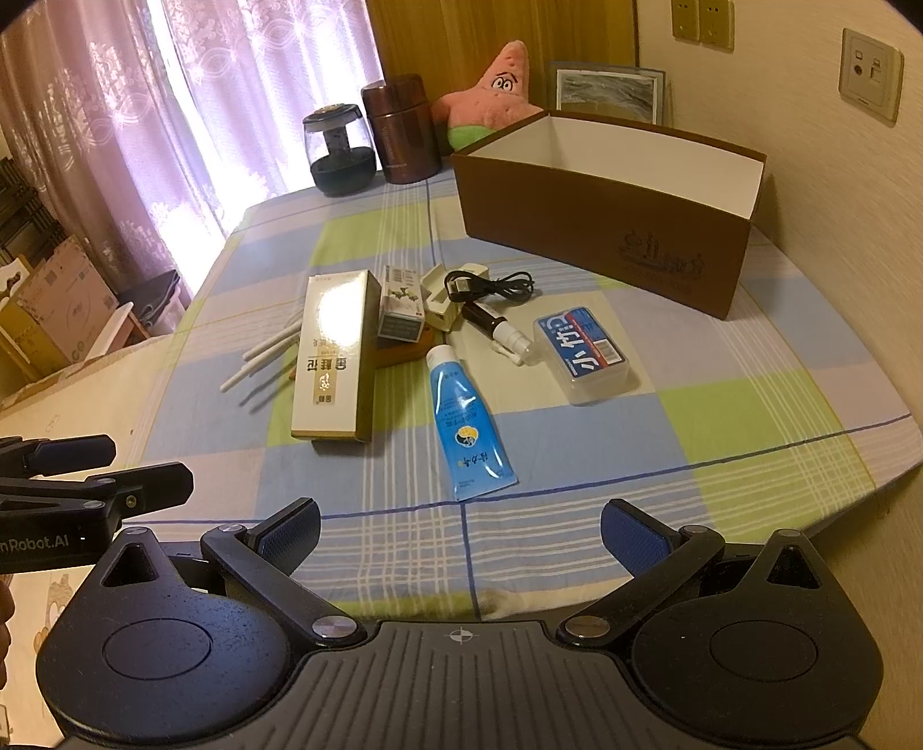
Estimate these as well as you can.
Query: Width across the blue tube, please. Give it in m. Use a full sentence.
Result: Width-wise, the blue tube comes in at 0.041 m.
Query: Based on this photo, what's the distance between the brown box near (649, 206) and the blue label near (584, 347)? Give it in m. Use a full sentence.
Result: The estimated distance from the blue label near (584, 347) to the brown box near (649, 206) is 0.154 m.
